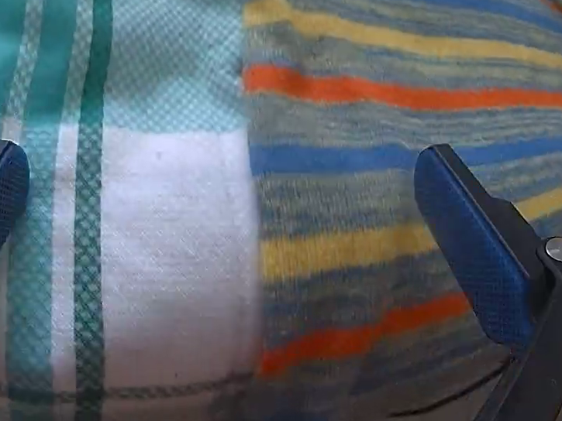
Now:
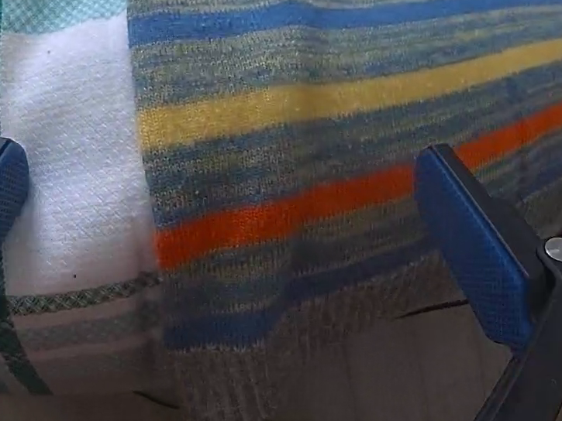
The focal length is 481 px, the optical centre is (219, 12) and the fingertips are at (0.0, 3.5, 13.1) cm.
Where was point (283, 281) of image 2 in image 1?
[351, 385]
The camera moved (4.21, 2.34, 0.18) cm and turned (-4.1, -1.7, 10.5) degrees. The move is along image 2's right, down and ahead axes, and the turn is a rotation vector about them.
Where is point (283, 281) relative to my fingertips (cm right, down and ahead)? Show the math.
Same point in image 1: (351, 385)
Lens distortion: too large to triangulate
Estimated depth ≈ 10.5 cm
Right of the camera ≈ 1.6 cm
Down from the camera ≈ 6.7 cm
From the fingertips = (right, down, depth) − fingertips = (1.6, 6.7, 10.5) − (0.0, 3.5, 13.1) = (1.6, 3.2, -2.6) cm
Would closing now pinch that exact spot? no
